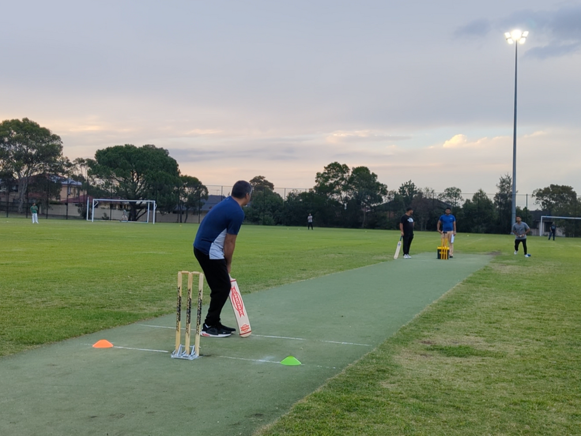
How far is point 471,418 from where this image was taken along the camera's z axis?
4269 millimetres

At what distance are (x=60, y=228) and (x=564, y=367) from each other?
37.7m

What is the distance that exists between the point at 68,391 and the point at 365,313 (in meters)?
5.25

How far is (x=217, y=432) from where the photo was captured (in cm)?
392

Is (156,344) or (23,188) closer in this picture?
(156,344)

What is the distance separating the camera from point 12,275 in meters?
12.1

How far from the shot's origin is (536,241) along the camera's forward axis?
1744 inches

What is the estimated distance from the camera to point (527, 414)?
4.39 m

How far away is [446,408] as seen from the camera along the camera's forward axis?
4479mm

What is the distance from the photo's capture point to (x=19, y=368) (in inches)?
214

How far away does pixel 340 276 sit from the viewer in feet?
46.7

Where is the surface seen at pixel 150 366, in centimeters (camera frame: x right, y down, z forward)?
(-137, 145, 564)

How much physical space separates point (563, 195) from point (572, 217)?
5.66 m

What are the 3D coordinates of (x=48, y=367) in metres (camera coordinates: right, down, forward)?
(-2.30, 1.42, 5.49)

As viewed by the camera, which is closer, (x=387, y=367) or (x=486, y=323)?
(x=387, y=367)

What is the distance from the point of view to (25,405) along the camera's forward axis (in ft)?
14.4

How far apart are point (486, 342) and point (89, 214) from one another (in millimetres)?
70863

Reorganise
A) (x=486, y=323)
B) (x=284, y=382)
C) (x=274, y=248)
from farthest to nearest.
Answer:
(x=274, y=248), (x=486, y=323), (x=284, y=382)

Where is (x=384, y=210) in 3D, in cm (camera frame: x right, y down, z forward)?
(1121, -93, 6925)

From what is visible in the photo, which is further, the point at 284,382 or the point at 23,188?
the point at 23,188

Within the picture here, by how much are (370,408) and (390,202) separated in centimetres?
6651

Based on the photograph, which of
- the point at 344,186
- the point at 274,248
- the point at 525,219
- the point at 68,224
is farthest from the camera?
the point at 344,186

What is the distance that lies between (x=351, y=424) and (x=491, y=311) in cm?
613
